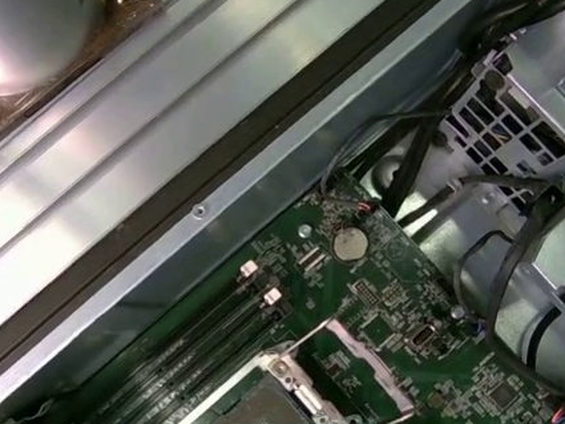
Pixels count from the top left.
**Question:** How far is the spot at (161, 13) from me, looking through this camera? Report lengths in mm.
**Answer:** roughly 370 mm

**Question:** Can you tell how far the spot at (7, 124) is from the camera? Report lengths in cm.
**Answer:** roughly 34.8 cm

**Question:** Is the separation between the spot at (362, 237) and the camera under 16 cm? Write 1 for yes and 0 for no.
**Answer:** 0

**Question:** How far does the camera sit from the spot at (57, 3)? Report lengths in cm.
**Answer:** roughly 31.9 cm

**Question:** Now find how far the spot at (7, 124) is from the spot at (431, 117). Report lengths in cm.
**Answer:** roughly 27.5 cm

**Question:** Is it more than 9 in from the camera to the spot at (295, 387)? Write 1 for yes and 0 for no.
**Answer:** 1

